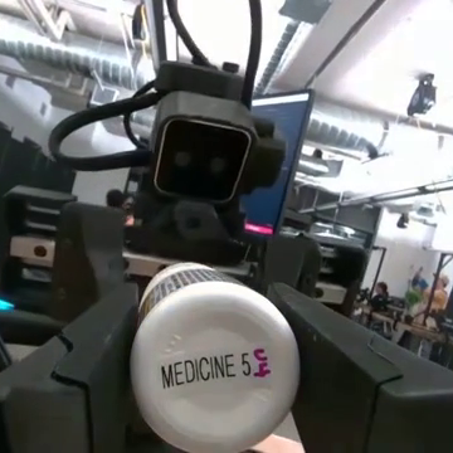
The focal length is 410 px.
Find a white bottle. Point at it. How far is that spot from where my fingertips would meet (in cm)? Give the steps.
Where the fingertips would meet: at (209, 297), depth ≈ 10.9 cm
White bottle: at (215, 347), depth ≈ 8.1 cm
Forward = object depth − fingertip depth = 8.1 − 10.9 = -2.8 cm
Right of the fingertips ≈ -0.1 cm
Down from the fingertips ≈ 0.5 cm
Straight-line distance = √(forward² + right² + down²) = √((-2.8)² + (-0.1)² + 0.5²) = 2.8 cm
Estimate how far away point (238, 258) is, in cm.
21.3
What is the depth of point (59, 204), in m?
0.198
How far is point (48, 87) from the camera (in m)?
4.993
